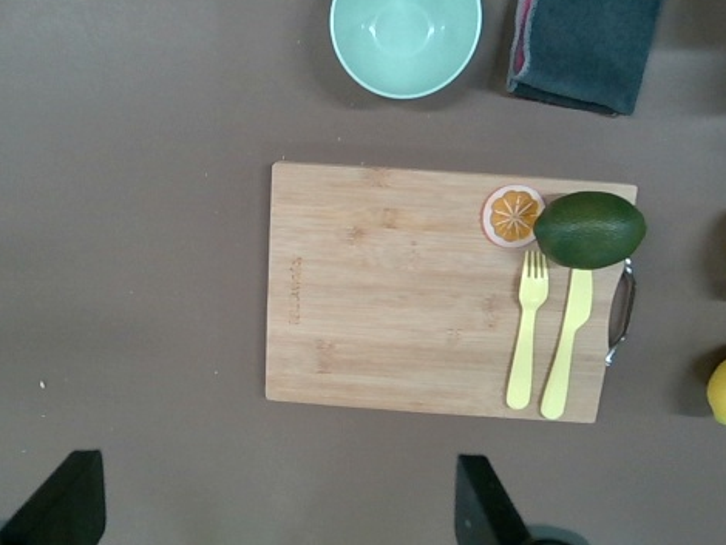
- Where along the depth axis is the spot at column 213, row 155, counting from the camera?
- approximately 0.550m
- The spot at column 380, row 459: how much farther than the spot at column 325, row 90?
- approximately 0.100m
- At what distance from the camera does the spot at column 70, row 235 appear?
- approximately 0.570m
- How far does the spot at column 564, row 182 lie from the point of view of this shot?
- approximately 0.548m
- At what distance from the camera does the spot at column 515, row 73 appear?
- approximately 0.501m
